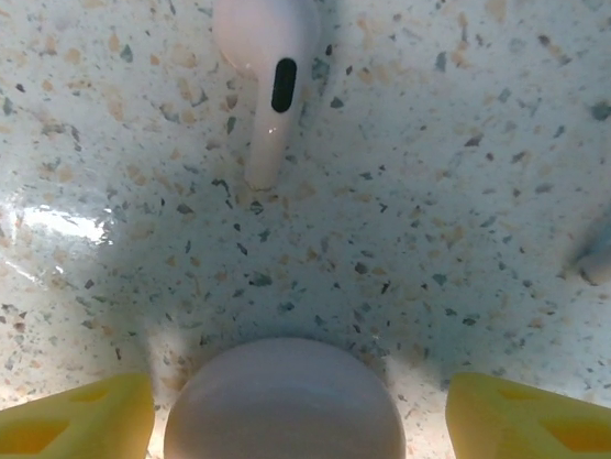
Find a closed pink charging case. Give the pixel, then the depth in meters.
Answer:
[284, 421], 0.076 meters

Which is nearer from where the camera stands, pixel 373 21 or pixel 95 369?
pixel 373 21

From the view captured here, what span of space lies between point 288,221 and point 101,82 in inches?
1.63

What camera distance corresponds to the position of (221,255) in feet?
0.280

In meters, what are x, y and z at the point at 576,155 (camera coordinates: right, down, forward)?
(0.050, -0.014, 0.081)

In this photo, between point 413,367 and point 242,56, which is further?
point 413,367

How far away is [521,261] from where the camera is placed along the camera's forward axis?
3.45 inches

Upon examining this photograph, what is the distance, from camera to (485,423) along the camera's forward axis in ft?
0.253

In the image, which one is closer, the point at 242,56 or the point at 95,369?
the point at 242,56

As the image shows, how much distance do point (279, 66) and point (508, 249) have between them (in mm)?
58

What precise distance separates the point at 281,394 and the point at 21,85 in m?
0.071

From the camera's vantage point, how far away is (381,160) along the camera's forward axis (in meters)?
0.080

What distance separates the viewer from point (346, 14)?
0.071 metres

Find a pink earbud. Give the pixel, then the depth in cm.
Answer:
[263,66], 6.5 cm

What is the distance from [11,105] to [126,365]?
0.057 meters

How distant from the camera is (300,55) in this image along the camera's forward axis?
0.208 feet

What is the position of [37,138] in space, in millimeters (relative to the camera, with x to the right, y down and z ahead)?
(-49, -17, 76)

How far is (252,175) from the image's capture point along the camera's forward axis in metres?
0.077

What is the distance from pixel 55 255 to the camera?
0.084 meters
